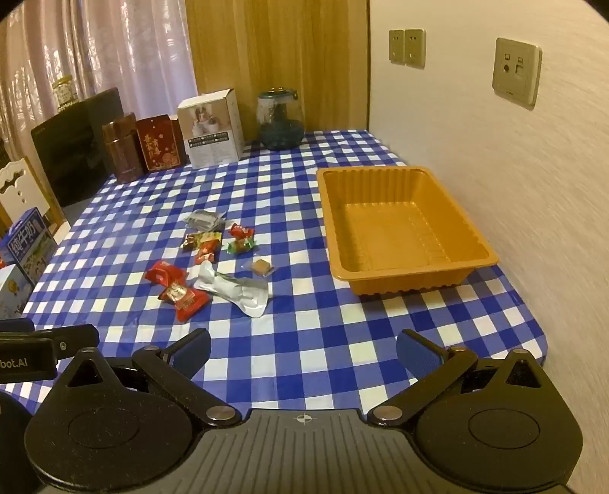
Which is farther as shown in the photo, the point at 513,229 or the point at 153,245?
the point at 153,245

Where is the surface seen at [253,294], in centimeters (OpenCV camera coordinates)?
(-6.4, 4.2, 36.3)

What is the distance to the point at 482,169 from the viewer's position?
1.261ft

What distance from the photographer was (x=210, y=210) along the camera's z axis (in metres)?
0.555

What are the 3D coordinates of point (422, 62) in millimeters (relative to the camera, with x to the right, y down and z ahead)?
(250, -418, 448)

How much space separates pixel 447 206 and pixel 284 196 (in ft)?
1.026

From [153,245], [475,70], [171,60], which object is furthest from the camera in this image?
[171,60]

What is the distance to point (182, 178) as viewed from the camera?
0.683 m

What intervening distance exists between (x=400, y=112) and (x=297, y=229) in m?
0.434

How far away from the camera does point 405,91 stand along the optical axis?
1.836ft

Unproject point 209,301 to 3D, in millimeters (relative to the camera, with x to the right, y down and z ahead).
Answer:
(-128, 53, 376)

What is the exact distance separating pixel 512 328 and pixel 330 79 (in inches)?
31.22

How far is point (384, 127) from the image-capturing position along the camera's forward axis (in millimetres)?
732

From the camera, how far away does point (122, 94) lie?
1265mm

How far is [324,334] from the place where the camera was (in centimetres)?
32.6

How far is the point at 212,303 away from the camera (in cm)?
37.3

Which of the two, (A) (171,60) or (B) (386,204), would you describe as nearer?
(B) (386,204)

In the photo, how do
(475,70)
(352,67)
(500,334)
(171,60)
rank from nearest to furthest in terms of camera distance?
(500,334)
(475,70)
(352,67)
(171,60)

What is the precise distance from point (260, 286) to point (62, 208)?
1.146 m

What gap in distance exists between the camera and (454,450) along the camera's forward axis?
0.135 ft

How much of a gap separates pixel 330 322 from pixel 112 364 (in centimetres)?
28.6

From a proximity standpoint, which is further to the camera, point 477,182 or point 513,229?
point 477,182

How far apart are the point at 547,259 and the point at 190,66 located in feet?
5.739
